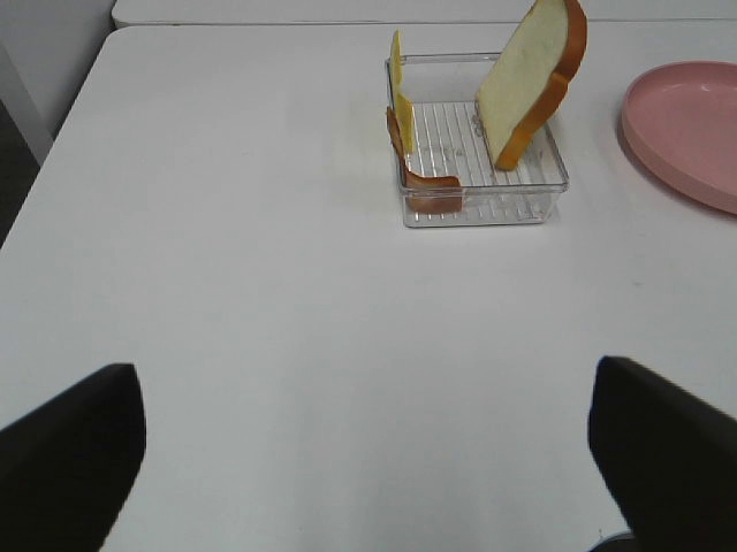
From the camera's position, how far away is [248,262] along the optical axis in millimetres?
455

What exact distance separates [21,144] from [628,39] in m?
0.685

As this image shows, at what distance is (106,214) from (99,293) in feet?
0.281

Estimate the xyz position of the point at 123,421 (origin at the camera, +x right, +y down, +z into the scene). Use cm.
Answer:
(-4.7, 3.3, 11.1)

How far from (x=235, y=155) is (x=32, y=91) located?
8.27 inches

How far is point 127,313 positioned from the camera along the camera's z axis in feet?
1.388

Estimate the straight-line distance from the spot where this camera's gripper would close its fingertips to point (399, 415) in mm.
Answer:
263

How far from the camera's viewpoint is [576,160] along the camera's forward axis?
53.8cm

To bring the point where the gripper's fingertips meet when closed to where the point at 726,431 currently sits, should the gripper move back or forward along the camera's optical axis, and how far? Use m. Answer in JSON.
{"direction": "back", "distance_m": 0.034}

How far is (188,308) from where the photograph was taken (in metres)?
0.426

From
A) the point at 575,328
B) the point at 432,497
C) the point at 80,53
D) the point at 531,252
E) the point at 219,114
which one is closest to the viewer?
the point at 432,497

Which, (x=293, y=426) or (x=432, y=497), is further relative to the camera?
(x=293, y=426)

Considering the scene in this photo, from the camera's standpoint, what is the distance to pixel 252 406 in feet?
1.232

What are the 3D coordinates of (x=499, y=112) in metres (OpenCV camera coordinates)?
(0.123, -0.128, 0.528)

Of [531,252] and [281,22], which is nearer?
[531,252]

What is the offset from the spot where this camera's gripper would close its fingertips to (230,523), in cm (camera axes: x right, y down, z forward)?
(-7.8, 12.6, 20.9)

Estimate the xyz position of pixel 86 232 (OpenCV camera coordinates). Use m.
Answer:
(-0.232, -0.015, 0.475)

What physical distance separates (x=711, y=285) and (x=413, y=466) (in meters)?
0.275

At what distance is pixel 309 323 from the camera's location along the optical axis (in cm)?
41.8

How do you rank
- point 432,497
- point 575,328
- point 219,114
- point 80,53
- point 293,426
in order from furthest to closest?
point 80,53 → point 219,114 → point 575,328 → point 293,426 → point 432,497

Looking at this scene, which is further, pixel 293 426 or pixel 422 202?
pixel 422 202

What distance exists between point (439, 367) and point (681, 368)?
16.7 cm

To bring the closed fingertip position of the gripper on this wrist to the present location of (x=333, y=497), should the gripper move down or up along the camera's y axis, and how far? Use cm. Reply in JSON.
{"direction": "down", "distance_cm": 11.5}

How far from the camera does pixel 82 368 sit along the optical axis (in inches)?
15.49

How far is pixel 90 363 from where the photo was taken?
15.57 inches

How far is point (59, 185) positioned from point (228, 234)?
169 mm

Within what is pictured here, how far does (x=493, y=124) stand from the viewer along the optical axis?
53.7 centimetres
